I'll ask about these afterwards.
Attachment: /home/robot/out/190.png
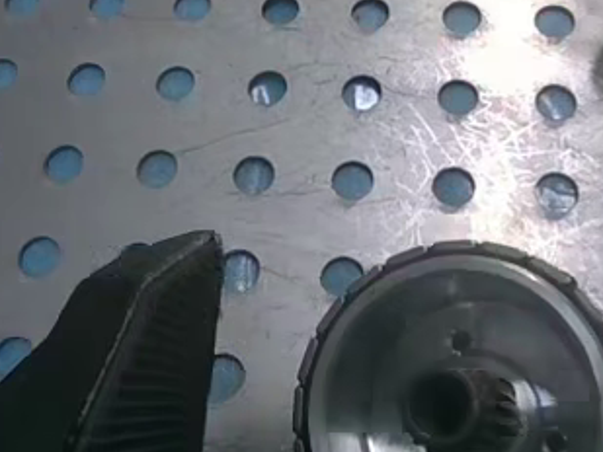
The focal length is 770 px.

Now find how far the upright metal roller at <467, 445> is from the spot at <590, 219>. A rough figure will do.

45 mm

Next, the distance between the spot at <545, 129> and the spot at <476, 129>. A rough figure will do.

11 mm

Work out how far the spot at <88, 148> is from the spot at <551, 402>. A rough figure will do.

83 mm

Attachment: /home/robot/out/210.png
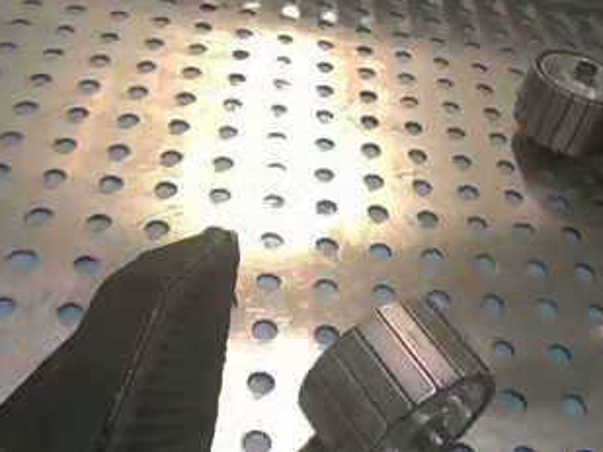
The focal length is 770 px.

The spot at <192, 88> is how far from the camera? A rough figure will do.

252 mm

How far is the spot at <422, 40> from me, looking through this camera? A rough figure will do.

294 mm

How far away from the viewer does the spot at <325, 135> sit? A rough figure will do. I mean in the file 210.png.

244 mm

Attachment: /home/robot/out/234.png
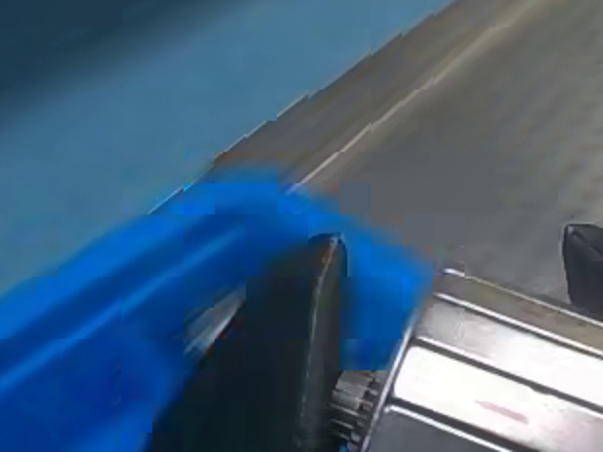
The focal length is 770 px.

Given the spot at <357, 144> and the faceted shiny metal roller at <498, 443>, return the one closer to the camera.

The faceted shiny metal roller at <498, 443>

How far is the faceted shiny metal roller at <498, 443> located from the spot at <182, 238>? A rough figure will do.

176 mm

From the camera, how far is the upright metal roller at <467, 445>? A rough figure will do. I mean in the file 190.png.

86 mm

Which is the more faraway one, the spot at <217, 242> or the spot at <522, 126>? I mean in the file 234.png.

The spot at <522, 126>

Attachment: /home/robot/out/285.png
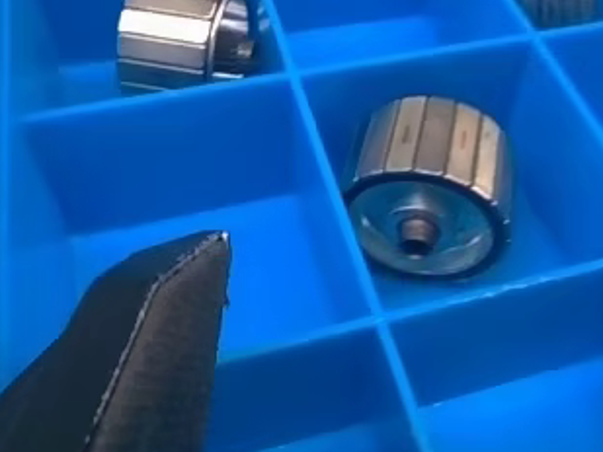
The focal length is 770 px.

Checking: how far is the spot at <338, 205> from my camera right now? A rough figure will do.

133 mm

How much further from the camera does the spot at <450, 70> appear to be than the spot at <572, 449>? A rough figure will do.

23 mm

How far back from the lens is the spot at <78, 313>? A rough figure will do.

77 mm

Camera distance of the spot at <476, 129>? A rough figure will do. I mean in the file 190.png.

121 mm

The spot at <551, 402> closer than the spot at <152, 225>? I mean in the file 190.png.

Yes

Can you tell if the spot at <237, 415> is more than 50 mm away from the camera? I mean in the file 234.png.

Yes

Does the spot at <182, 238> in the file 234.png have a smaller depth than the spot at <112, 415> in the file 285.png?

No

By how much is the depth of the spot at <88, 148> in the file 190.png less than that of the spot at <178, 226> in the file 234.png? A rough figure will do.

106 mm

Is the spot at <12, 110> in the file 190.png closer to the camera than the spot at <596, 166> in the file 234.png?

Yes

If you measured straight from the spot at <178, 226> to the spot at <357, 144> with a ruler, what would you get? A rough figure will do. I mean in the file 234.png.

150 mm

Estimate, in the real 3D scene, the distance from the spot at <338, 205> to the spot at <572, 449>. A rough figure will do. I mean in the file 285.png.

60 mm

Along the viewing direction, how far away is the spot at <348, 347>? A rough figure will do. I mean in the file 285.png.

116 mm

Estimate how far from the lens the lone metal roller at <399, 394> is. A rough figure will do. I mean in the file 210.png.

144 mm

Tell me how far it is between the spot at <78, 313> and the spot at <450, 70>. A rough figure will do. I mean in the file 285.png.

104 mm

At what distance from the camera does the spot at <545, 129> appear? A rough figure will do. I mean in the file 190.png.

119 mm

